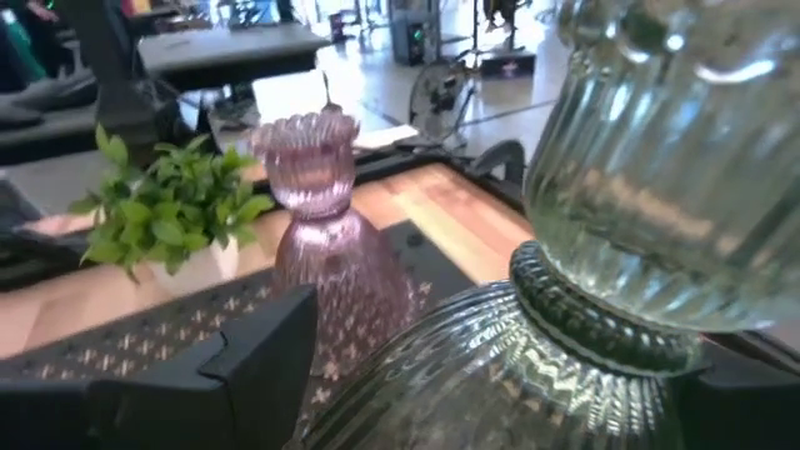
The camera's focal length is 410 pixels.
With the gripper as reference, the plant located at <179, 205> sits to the left.
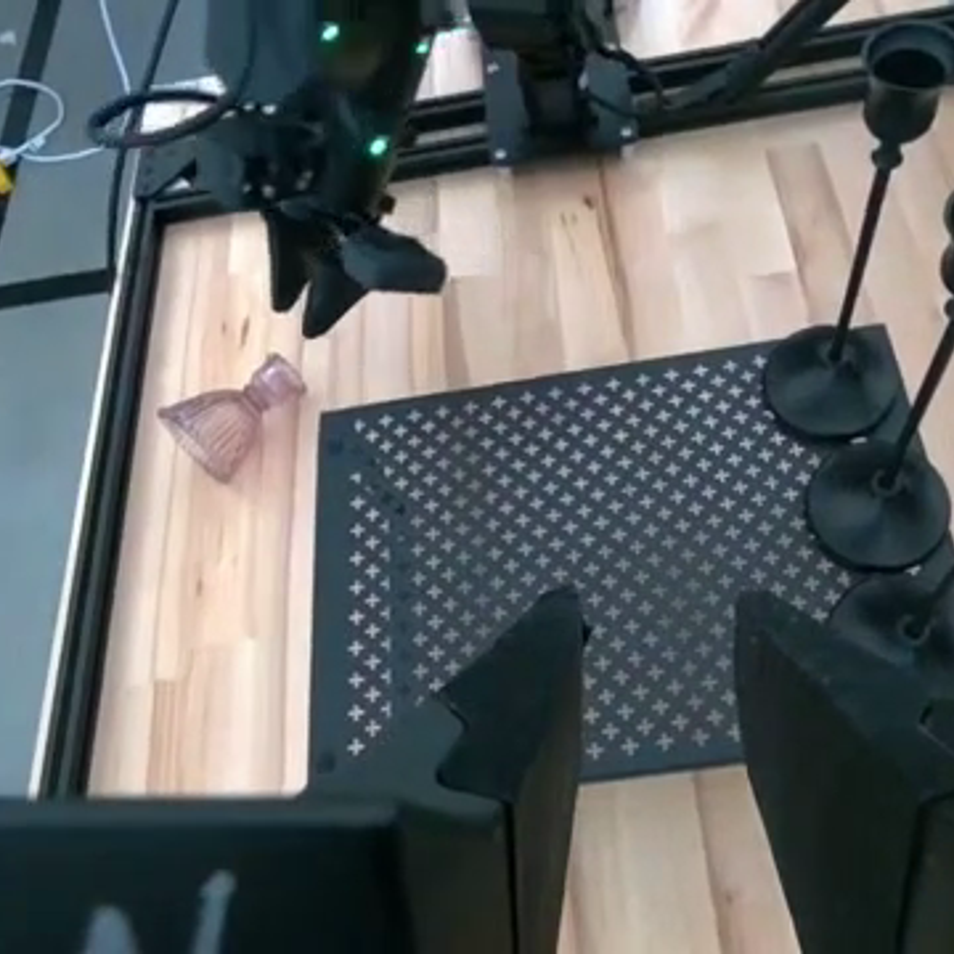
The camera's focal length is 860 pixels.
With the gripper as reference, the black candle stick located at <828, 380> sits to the right.
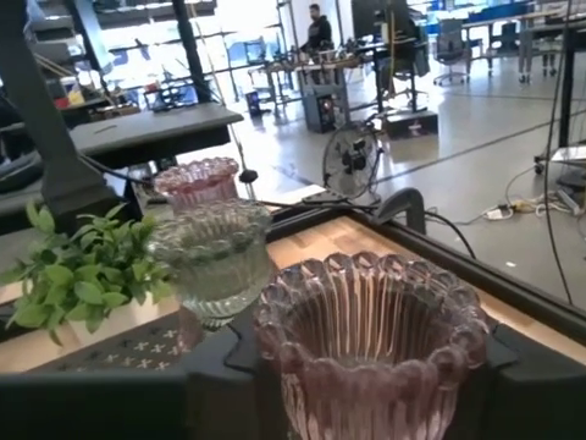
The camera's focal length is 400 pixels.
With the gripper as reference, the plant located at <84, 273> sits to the left.
